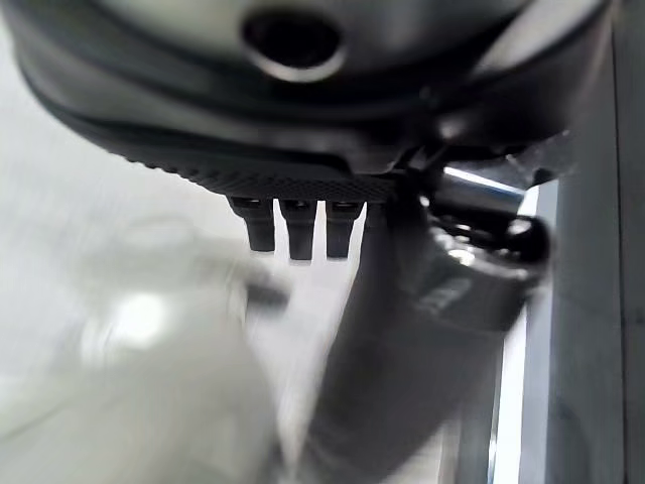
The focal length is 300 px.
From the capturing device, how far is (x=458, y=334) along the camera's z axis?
7.8 cm

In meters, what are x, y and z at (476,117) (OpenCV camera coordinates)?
(0.025, -0.024, 0.054)

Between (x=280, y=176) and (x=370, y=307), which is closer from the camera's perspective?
(x=280, y=176)

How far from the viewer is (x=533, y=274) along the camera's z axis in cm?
6.8

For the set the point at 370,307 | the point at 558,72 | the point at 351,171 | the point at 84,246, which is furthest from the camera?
the point at 84,246

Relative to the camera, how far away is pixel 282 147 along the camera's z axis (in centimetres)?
6.0

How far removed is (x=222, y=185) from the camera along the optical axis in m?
0.08

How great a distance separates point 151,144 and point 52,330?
0.59 m

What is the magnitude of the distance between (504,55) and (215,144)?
0.05m

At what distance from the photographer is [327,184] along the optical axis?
2.89 inches

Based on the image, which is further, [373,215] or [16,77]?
[16,77]

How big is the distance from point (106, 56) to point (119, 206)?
0.60 m

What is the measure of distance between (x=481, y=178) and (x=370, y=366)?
6.5 centimetres

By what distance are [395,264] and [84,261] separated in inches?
23.71

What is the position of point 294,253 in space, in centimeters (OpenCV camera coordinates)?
(-2.3, 0.0, 16.8)

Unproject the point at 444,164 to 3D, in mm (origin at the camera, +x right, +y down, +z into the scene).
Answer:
(23, -19, 64)

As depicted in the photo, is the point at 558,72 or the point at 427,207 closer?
the point at 558,72

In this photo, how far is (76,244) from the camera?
502 mm

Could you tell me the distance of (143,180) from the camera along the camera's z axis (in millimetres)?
548

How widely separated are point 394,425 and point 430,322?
0.156 ft

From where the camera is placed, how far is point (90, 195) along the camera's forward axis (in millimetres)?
520

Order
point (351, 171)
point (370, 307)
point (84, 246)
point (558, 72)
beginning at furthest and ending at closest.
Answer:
point (84, 246) > point (370, 307) > point (351, 171) > point (558, 72)

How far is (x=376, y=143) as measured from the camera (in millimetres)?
59
